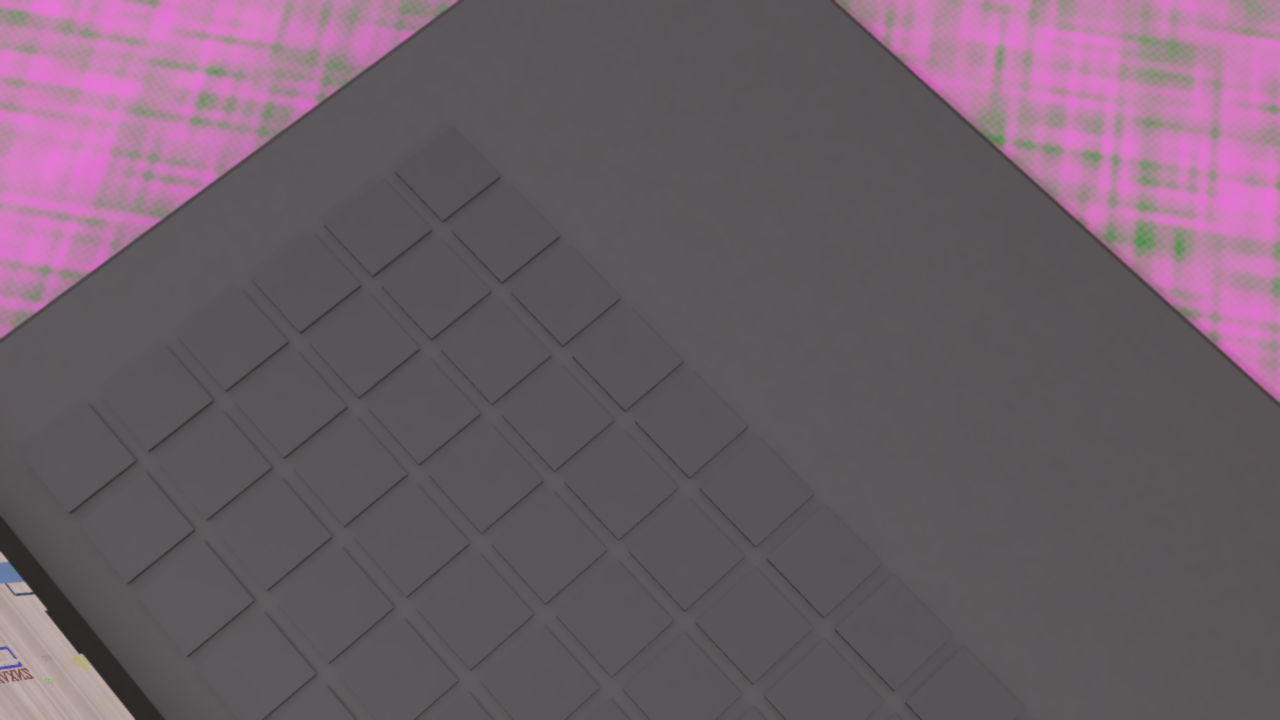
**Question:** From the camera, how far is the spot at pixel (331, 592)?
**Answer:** around 0.324 meters

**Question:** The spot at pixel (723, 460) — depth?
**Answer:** around 0.337 meters

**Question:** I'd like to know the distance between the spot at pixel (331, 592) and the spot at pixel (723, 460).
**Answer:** around 0.081 meters

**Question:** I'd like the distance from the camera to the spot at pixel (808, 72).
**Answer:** around 0.370 meters

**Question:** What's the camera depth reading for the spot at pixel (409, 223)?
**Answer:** around 0.354 meters

